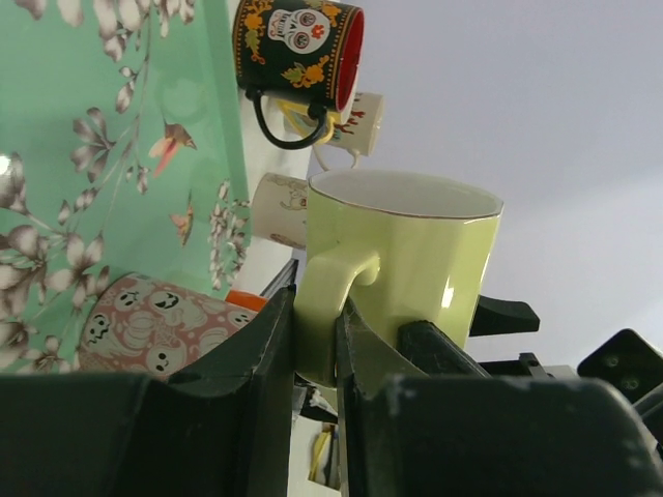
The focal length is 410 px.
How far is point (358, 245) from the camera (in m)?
0.14
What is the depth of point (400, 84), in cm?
80.4
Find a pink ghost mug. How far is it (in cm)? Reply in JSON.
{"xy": [148, 325], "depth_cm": 28.6}
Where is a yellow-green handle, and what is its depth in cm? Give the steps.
Pixel: (346, 264)
Edges: (301, 375), (352, 243)
Size in the image = √((352 − 301)² + (375 − 243)²) = 142 px
True size ≈ 4.6 cm
Distance = focal length × true size ÷ size in the image = 410 × 4.6 ÷ 142 = 13.3 cm
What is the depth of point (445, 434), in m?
0.03
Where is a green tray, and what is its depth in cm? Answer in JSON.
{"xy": [118, 88], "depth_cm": 25.7}
